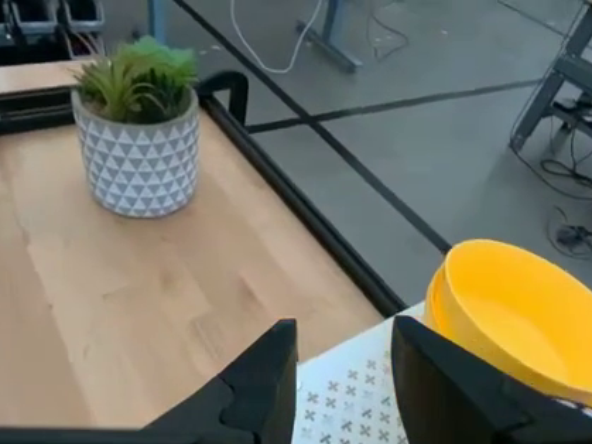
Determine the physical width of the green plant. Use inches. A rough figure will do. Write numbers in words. Five inches.
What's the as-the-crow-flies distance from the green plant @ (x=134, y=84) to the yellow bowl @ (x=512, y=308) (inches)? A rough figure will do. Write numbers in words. Sixteen inches.
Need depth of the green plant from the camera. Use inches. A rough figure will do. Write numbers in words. Eighteen inches.
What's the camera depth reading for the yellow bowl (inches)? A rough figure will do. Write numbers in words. Thirteen inches.
